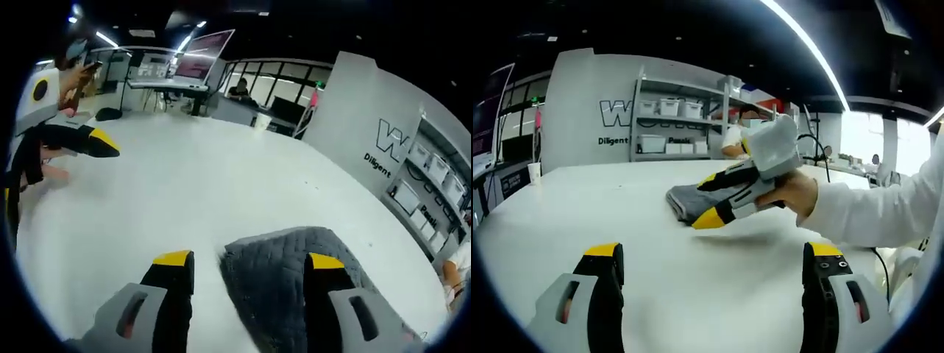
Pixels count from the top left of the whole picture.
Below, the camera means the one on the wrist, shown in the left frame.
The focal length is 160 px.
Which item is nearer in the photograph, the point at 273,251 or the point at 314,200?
the point at 273,251

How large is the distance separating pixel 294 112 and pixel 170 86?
10.981ft

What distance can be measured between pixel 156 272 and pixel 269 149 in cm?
49.4

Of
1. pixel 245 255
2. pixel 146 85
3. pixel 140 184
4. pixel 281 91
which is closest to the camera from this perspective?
pixel 245 255

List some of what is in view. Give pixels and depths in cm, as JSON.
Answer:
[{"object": "towel", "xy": [272, 287], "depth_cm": 11.9}]

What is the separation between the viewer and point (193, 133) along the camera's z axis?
40.9 centimetres

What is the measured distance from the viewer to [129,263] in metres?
0.10

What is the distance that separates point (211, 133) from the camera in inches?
17.99

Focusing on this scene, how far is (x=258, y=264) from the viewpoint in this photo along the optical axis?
5.43 inches

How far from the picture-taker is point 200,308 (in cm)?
9.2

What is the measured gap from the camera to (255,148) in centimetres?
47.7

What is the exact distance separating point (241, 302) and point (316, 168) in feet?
1.81

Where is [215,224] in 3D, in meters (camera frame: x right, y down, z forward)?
(-0.033, 0.050, 0.179)

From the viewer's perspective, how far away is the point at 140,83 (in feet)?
0.96

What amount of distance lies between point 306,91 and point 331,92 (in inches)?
47.35

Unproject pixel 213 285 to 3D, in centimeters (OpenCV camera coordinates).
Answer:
(-2.7, 9.2, 11.5)

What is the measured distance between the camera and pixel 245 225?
0.20 m

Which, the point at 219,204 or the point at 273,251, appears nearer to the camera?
the point at 273,251
